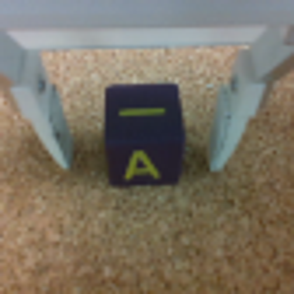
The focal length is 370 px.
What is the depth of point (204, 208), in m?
0.17
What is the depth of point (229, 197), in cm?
17.8
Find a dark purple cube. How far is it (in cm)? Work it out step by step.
Position in the image: (141, 131)
Endpoints: (106, 134), (183, 134)
Apparent size = 183 - 106 = 77 px
Physical size ~ 3.4 cm
Depth = focal length * physical size / apparent size = 370 * 3.4 / 77 = 16.3 cm
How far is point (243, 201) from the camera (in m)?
0.18
